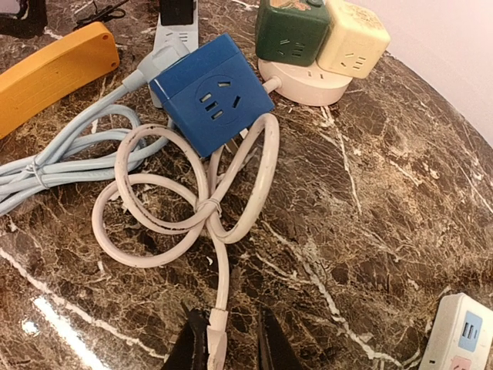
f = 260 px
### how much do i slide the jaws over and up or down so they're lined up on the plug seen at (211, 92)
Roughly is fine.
2 centimeters left / 7 centimeters up

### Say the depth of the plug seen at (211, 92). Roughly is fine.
About 15 centimeters

